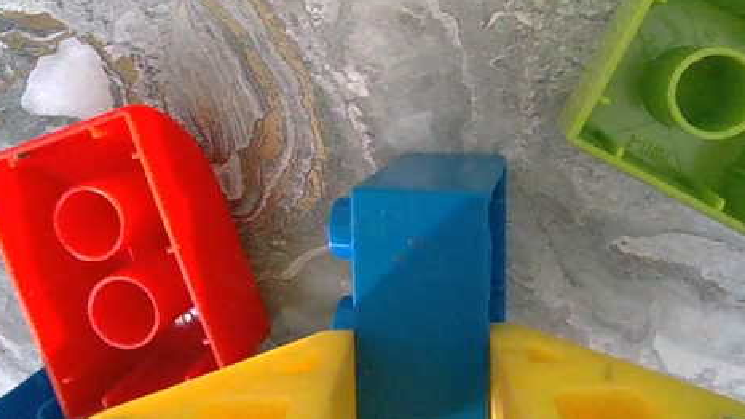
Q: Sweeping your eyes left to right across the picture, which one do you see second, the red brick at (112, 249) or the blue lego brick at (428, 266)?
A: the blue lego brick
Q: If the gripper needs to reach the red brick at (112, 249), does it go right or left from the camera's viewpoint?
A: left
